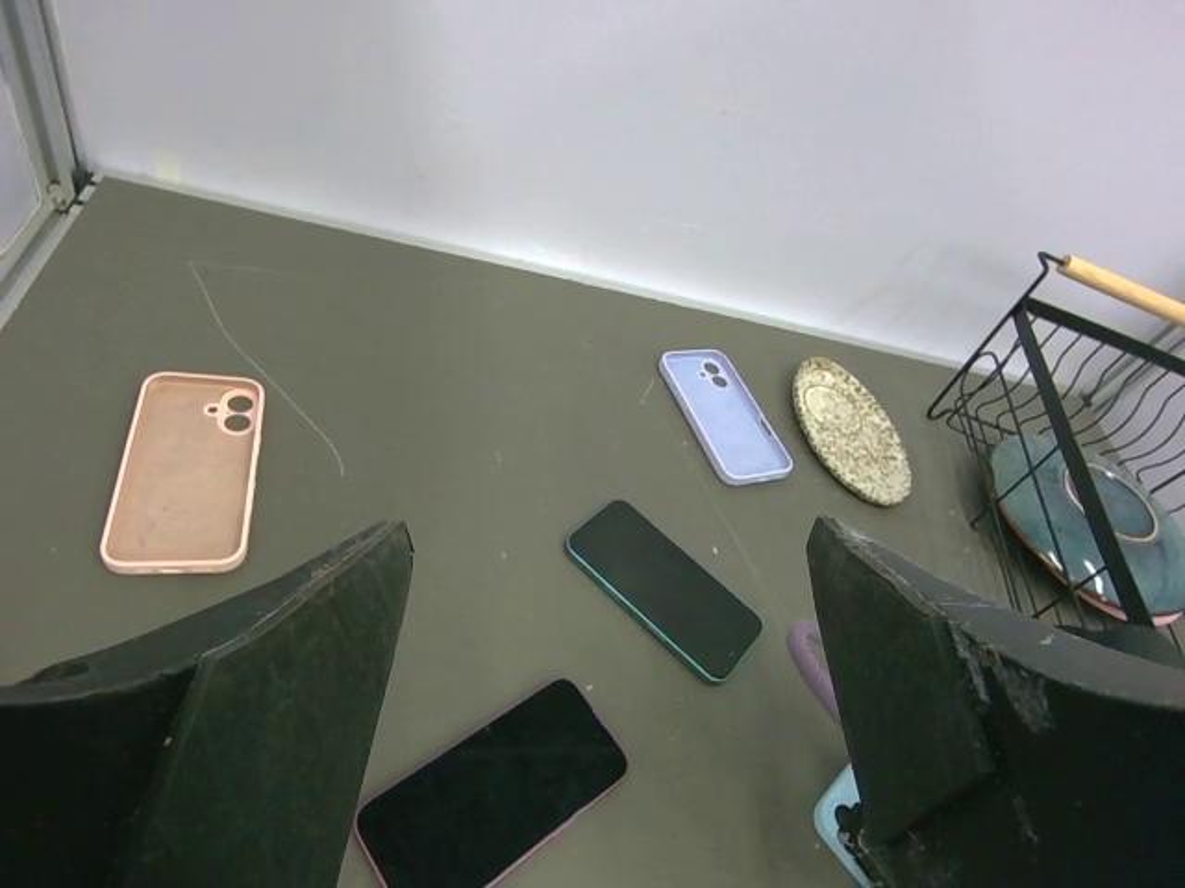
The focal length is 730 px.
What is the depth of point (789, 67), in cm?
61.8
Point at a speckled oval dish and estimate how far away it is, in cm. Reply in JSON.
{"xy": [852, 430], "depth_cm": 71.3}
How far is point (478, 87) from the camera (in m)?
0.612
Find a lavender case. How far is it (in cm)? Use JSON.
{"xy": [724, 417], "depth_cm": 66.5}
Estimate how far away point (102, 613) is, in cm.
39.5
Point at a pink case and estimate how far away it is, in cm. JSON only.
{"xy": [184, 470], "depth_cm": 46.3}
